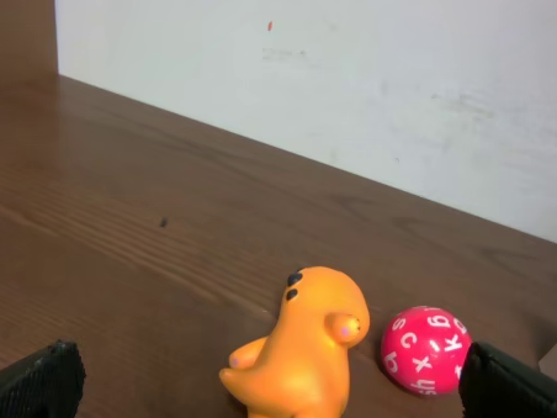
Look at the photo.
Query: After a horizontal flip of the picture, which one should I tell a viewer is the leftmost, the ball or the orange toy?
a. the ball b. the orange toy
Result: a.
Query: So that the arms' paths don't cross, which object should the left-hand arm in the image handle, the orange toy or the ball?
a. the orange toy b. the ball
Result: a.
